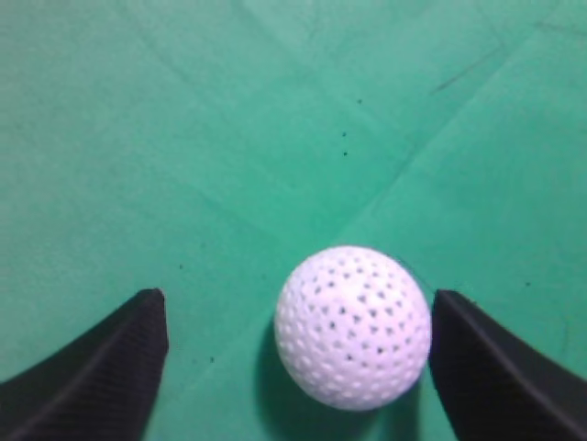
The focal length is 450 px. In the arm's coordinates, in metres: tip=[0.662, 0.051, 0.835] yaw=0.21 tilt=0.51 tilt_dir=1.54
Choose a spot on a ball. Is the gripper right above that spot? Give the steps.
Ball: pixel (354, 327)
Where the gripper would land: (302, 324)
Offset right in the picture ≈ 0.008 m
Offset up in the picture ≈ 0.002 m
Picture right, in the arm's axes = (cos(yaw), sin(yaw)) = (cos(0.21), sin(0.21)) = (0.978, 0.208)
Picture up, in the arm's axes = (-sin(yaw), cos(yaw)) = (-0.208, 0.978)
Move = offset right × picture right + offset up × picture up = 0.008 × (0.978, 0.208) + 0.002 × (-0.208, 0.978) = (0.007, 0.004) m
Goal = tip + move = (0.662, 0.051) + (0.007, 0.004) = (0.669, 0.055) m
Distance to move = √(0.007² + 0.004²) = 0.008 m
Lined up (within 0.02 m)? 0.008 < 0.02, so yes
